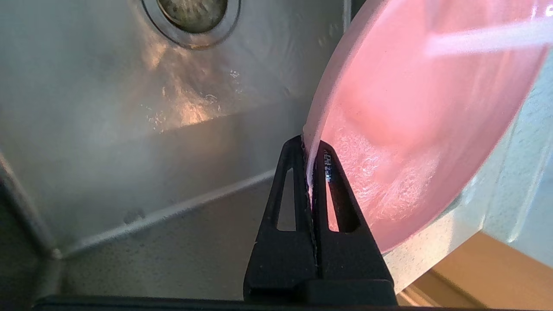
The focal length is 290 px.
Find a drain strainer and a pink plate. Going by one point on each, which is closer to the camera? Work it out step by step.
Drain strainer: pixel (195, 22), depth ~ 34.7 cm
Pink plate: pixel (419, 98), depth ~ 19.0 cm
Compare the depths: 19.0 < 34.7
Closer to the camera: pink plate
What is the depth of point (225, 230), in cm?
36.6
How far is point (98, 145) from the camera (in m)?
0.331
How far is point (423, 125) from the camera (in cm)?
20.1
